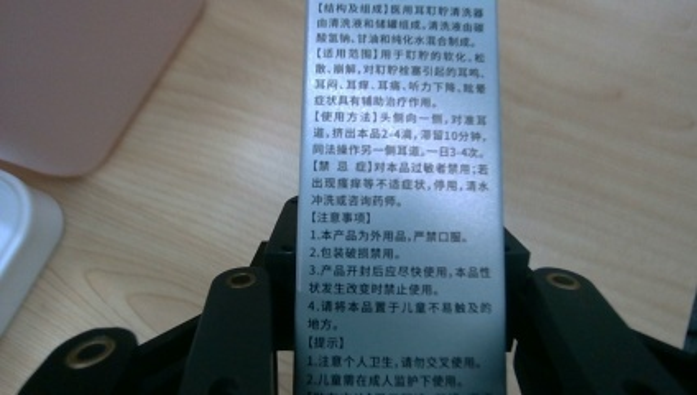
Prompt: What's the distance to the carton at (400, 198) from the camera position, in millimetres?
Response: The camera is separated from the carton at (400, 198) by 71 millimetres.

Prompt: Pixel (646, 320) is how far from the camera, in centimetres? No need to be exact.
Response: From the viewpoint of this photo, pixel (646, 320) is 18 centimetres away.

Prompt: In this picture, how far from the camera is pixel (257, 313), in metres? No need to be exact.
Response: The camera sees pixel (257, 313) at a depth of 0.06 metres.

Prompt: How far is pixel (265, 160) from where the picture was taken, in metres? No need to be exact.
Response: From where the picture was taken, pixel (265, 160) is about 0.21 metres away.

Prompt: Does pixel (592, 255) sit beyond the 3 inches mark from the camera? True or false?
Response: true

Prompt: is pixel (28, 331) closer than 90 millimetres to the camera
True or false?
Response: false

